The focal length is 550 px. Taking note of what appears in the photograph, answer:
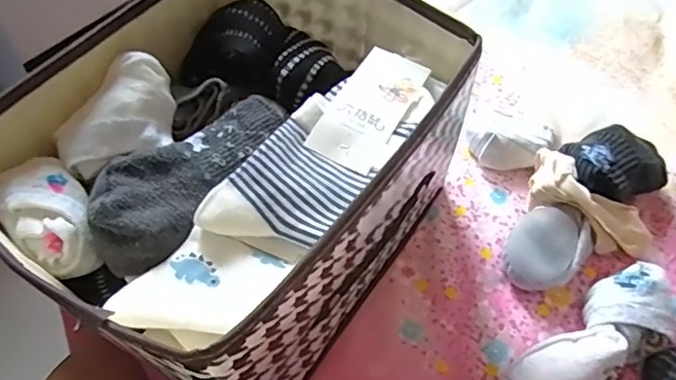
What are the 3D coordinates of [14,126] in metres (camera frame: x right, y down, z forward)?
(-0.189, -0.037, 0.321)

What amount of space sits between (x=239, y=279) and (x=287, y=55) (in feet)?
0.600

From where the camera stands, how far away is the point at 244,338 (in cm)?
24.1

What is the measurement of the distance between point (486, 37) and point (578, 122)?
137 mm

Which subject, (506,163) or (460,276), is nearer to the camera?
(460,276)

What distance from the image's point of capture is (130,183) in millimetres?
310

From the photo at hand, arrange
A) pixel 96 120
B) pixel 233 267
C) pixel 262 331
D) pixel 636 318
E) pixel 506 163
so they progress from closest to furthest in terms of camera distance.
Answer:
pixel 262 331, pixel 233 267, pixel 96 120, pixel 636 318, pixel 506 163

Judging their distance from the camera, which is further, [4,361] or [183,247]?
[4,361]

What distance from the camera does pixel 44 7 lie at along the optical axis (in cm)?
110.7

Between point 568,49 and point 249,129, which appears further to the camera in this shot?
point 568,49

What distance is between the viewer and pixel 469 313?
41.0cm

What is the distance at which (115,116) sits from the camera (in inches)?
13.30

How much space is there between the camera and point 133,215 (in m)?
0.298

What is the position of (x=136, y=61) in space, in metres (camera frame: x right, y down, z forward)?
(-0.128, -0.082, 0.351)

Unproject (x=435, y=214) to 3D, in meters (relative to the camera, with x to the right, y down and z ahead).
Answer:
(0.081, 0.021, 0.457)

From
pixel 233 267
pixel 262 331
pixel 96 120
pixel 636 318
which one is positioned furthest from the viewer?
pixel 636 318

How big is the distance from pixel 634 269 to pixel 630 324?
0.044 m

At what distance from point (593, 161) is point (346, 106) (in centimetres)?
21.0

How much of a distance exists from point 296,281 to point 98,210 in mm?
124

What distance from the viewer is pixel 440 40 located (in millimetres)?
368

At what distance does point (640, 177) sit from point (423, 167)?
0.211 m

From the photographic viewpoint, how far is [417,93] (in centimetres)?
35.2

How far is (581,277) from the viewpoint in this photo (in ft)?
1.402
